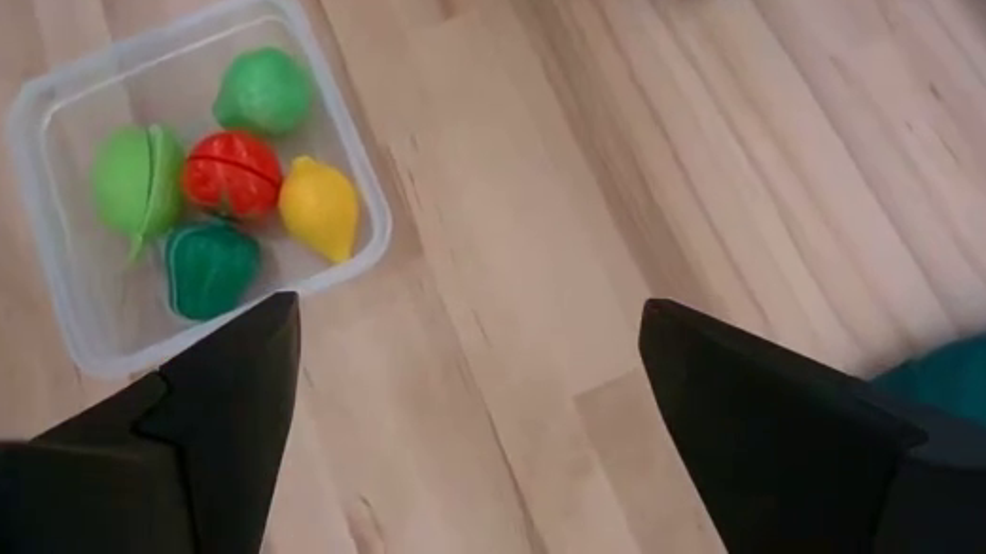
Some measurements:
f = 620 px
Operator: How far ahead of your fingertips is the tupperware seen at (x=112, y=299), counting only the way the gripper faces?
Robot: 23.2 cm
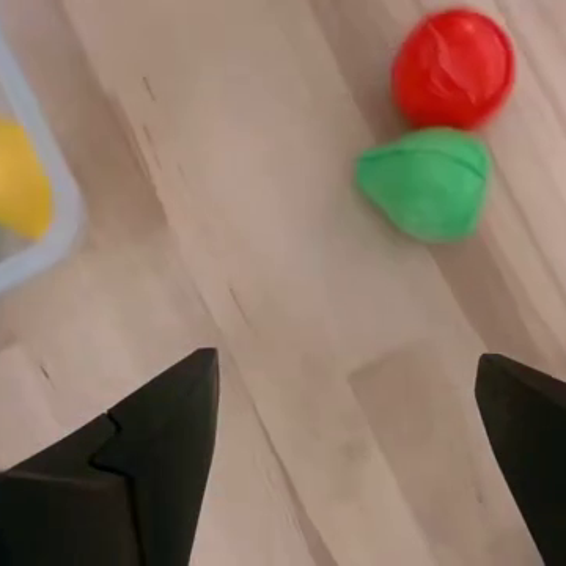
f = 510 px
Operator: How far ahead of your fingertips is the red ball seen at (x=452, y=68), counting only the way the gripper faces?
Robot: 14.4 cm
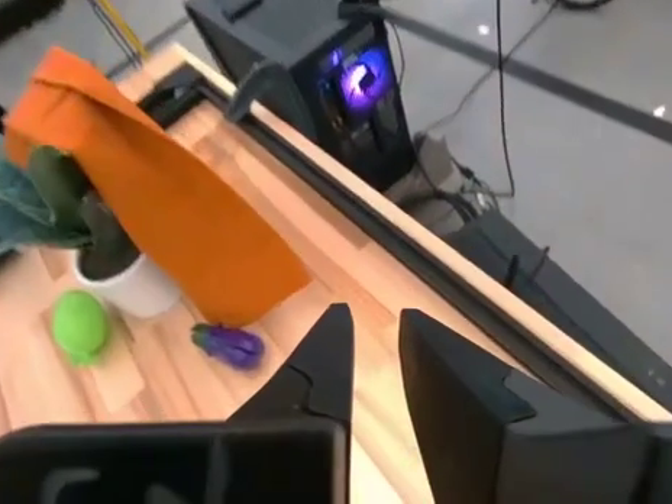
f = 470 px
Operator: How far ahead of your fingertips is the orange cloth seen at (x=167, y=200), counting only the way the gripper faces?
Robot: 25.2 cm
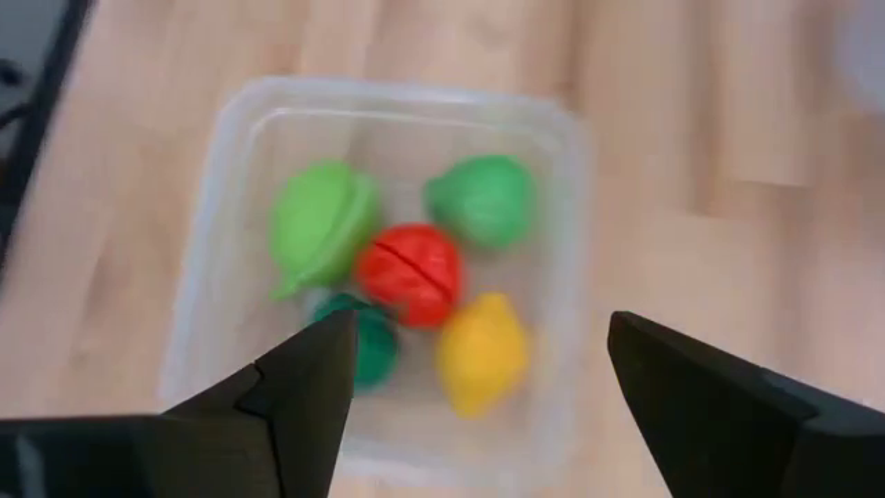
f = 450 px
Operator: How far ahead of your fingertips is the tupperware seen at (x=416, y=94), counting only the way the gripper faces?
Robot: 12.9 cm
